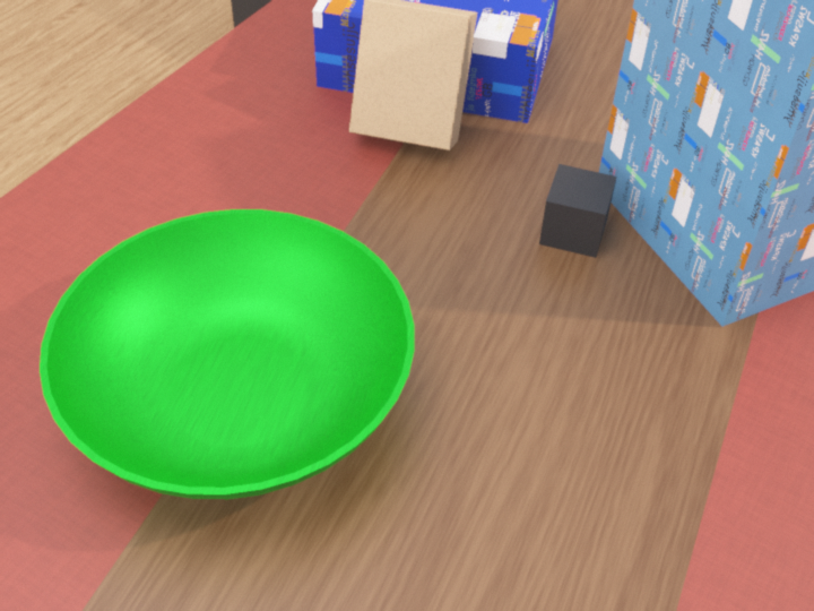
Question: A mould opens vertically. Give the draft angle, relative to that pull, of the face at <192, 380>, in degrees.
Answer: 90 deg

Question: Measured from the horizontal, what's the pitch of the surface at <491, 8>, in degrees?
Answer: 0 deg

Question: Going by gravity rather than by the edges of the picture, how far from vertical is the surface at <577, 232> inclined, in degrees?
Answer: 0 deg

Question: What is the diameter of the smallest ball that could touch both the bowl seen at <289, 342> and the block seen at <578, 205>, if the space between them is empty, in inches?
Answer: 3.8 inches

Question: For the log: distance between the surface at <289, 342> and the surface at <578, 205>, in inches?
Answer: 6.2 inches

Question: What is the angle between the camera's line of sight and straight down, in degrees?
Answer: 42 deg

